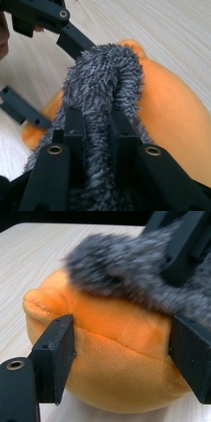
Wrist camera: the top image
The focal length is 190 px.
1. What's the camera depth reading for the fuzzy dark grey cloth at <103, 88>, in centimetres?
9.7
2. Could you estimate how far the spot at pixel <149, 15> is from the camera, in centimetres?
33.0
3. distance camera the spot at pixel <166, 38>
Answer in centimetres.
30.5
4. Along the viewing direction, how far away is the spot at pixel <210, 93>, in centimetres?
26.0
